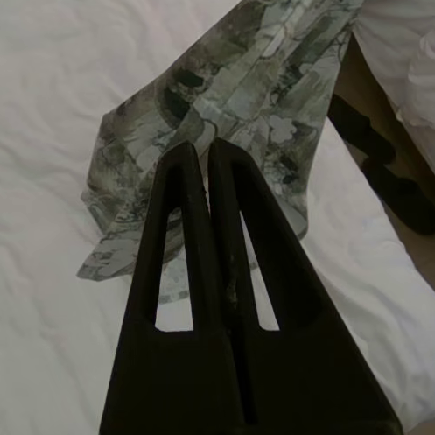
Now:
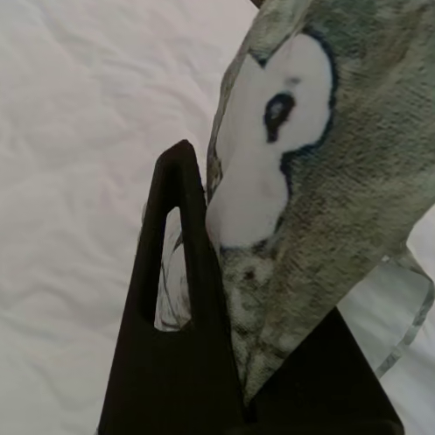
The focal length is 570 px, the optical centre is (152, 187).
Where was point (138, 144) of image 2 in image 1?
[86, 42]
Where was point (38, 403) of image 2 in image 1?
out of view
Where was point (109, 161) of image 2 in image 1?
[61, 52]
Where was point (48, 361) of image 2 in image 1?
out of view
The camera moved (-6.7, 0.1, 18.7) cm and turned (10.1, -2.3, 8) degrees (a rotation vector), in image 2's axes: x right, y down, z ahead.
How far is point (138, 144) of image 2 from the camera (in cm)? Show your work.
In image 1: (86, 42)
Lens distortion: small
Corrected for the turn = (86, 42) rotated by (-10.1, 2.3, -8) degrees = (99, 154)
Disparity in x = 99 - 138 = -39 px
Pixels from centre = 99 - 152 = -53 px
Depth = (focal length * move right - pixels from centre * move ahead) / disparity = (570 * (-6.7) - (-53) * 18.7) / (-39) = (-3819 - (-991.1)) / (-39) = -2827.9 / (-39) = 72.5 cm
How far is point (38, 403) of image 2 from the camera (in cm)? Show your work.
In image 1: out of view, so can't triangulate
Depth by eye ≈ 53.0 cm
